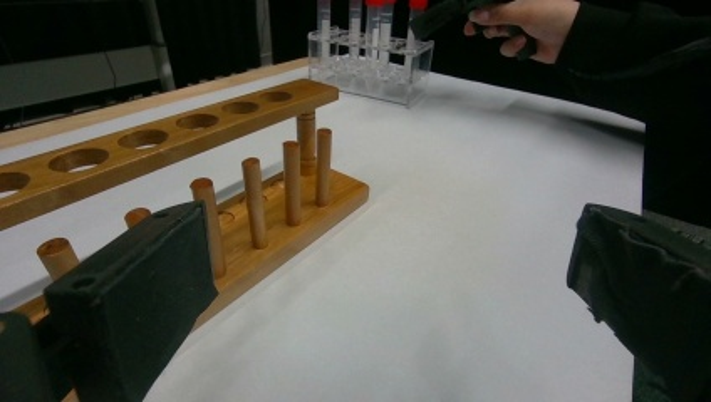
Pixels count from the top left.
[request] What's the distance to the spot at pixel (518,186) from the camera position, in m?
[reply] 0.328 m.
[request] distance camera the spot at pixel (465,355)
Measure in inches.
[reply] 7.3 in.
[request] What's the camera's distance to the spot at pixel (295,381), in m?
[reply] 0.171 m.
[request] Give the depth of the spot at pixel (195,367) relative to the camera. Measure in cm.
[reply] 17.4 cm.
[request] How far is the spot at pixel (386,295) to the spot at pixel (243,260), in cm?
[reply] 8.6 cm.
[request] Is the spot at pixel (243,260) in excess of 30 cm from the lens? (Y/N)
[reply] N.
